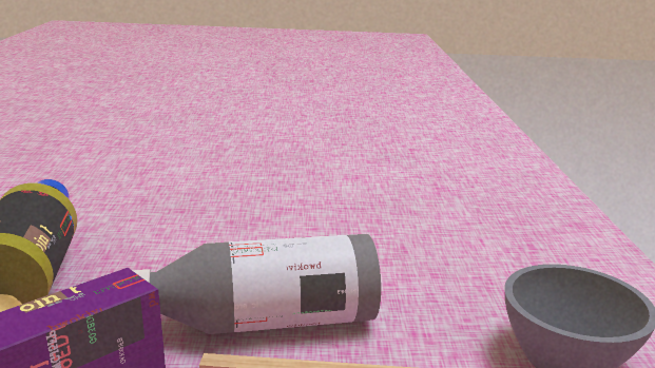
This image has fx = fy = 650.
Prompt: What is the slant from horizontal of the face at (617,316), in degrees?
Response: 66

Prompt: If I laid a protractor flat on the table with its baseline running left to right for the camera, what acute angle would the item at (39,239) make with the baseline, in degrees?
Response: 81

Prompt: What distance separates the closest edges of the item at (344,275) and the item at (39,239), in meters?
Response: 0.053

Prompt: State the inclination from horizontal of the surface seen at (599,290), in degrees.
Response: 73

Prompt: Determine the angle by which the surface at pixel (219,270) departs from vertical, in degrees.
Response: 52

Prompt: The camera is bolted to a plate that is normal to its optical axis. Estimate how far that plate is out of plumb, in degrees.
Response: 22

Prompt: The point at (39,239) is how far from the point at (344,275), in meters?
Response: 0.204

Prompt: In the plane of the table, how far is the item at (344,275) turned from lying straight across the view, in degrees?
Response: 11

